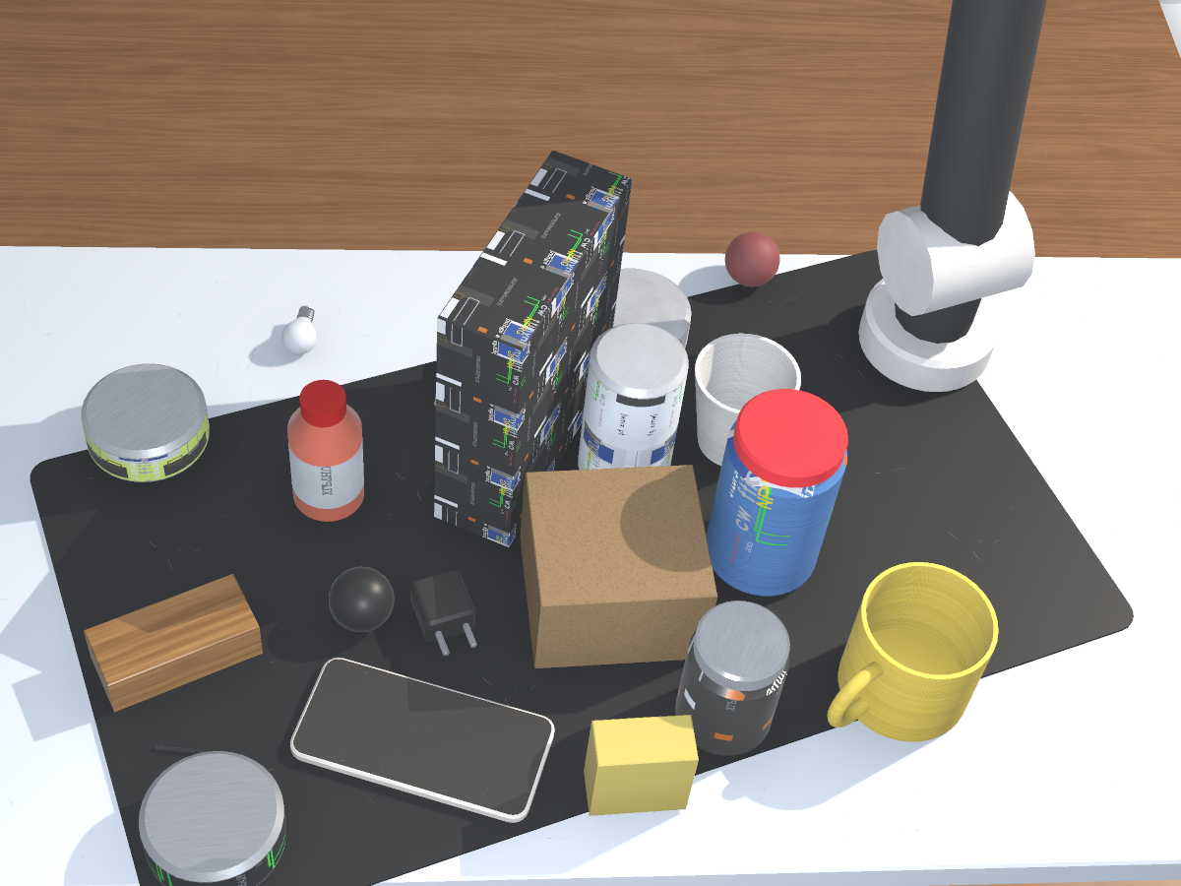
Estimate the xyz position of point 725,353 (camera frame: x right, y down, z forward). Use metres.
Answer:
(0.097, -0.064, 1.282)

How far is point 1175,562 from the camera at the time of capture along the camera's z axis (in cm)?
127.7

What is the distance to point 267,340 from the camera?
134.0 centimetres

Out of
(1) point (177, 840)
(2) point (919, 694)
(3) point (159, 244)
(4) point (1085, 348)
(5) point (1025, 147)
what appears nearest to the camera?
(1) point (177, 840)

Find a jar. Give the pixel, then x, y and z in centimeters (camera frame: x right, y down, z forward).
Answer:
(776, 491), at (11.8, 3.1, 113.4)

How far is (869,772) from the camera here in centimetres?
115.5

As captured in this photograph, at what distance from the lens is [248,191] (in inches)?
97.63

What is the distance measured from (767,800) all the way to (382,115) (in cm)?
167.0

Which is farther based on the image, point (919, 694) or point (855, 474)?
point (855, 474)

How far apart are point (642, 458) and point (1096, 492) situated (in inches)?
13.61

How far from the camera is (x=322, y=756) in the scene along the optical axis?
3.675ft

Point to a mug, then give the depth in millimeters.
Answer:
(922, 638), 1214 millimeters

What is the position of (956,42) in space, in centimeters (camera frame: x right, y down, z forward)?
(23.9, -26.2, 117.5)

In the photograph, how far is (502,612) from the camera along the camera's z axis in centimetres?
120.5

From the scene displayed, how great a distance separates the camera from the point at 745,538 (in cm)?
118.0

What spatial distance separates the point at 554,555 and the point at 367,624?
0.432ft

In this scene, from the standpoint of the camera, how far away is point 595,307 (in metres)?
1.214

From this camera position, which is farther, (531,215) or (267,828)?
(531,215)

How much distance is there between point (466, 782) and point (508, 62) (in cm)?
175.6
